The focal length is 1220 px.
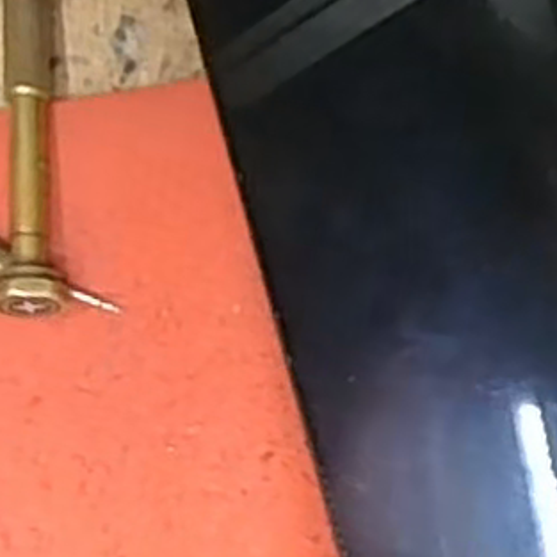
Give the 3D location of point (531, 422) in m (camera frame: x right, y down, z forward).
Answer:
(0.040, 0.023, 0.198)

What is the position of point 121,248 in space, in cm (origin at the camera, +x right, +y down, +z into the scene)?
(-3.0, -0.6, 23.3)

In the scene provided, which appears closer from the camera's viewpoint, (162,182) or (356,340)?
(356,340)

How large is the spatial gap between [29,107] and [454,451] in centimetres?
10.1

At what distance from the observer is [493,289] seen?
20.4 cm

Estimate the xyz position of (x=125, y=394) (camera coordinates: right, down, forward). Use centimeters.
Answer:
(-2.9, 2.2, 22.8)

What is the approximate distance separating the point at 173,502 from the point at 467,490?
56mm

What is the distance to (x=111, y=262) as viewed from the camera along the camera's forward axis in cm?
23.2

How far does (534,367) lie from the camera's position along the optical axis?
19.9cm

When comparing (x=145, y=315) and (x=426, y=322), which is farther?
(x=145, y=315)

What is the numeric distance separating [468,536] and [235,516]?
4.7 centimetres

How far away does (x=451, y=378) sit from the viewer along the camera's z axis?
203mm

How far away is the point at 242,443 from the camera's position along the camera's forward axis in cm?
22.7

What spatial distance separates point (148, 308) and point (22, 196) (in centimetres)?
3.2

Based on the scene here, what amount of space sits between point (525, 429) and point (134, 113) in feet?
0.32

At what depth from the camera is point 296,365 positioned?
0.704 ft

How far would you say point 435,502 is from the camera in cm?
20.0

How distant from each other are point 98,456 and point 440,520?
0.07 metres

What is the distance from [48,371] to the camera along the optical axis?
0.23 meters

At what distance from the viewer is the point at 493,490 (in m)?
0.20
